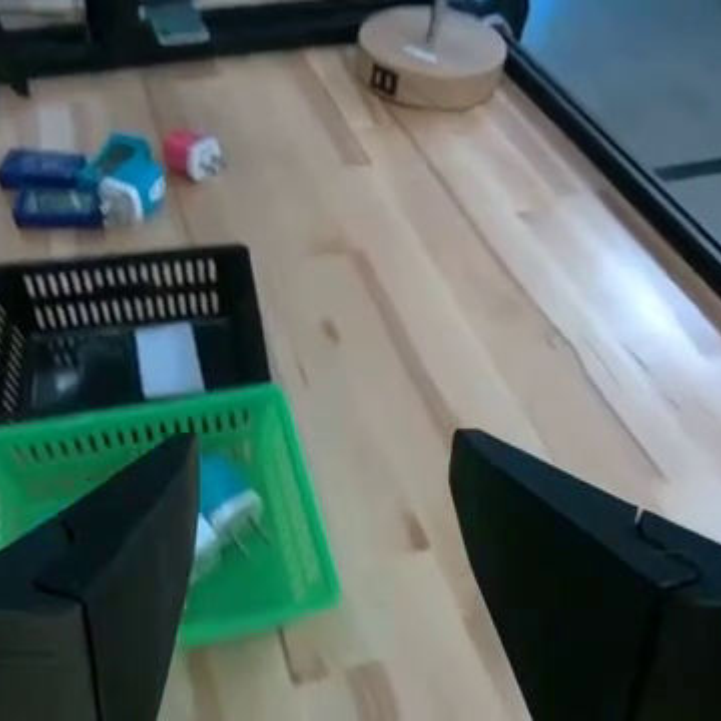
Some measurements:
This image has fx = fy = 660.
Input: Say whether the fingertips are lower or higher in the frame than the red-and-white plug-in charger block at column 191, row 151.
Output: lower
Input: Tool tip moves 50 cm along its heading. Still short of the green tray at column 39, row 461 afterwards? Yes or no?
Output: no
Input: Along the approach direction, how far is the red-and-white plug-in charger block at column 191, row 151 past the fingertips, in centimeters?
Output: 42.9 cm
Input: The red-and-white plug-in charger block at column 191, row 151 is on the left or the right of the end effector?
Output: left
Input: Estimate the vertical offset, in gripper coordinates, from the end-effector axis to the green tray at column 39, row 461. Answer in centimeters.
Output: down 10.6 cm
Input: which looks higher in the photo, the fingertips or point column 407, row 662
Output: the fingertips
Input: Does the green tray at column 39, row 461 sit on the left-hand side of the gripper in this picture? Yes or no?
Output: yes
